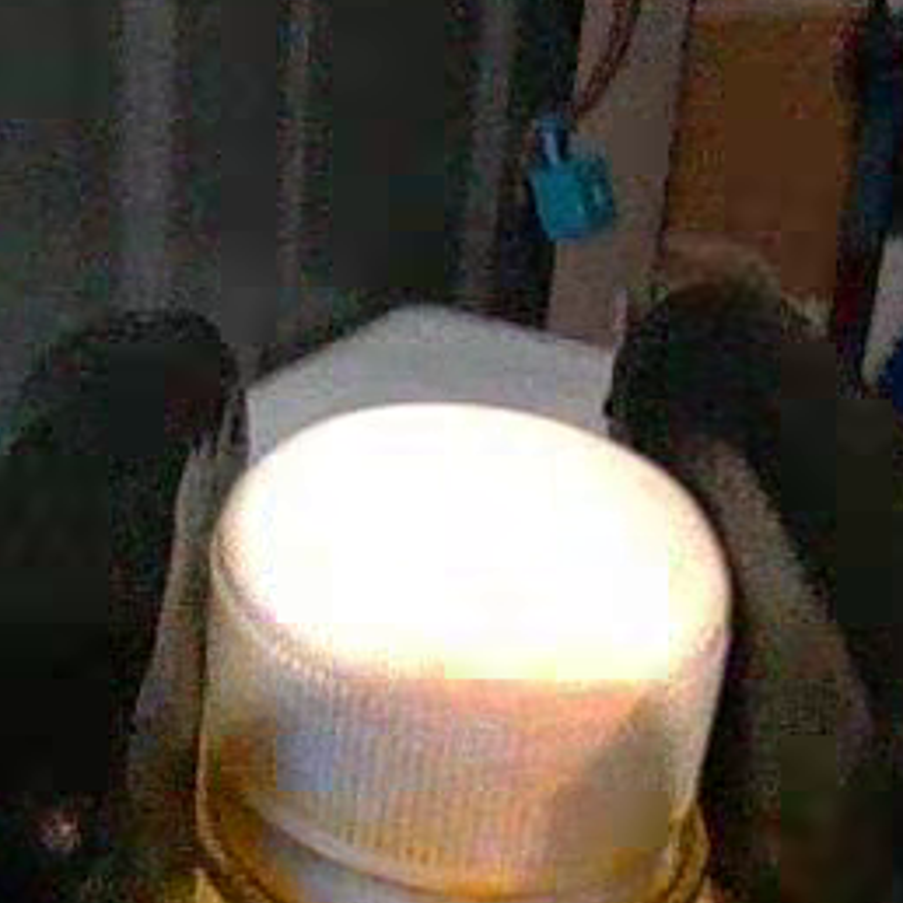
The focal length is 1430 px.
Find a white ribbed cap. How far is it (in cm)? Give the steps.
Location: (467, 603)
Edge pixels: (213, 657), (711, 709)
Size in the image = sqrt((711 - 213)**2 + (709 - 657)**2) = 501 px
Physical size ~ 2.5 cm
Distance = focal length * physical size / size in the image = 1430 * 2.5 / 501 = 7.1 cm
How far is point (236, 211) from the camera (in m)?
0.624
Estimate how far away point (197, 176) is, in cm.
59.1
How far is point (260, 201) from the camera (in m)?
0.640
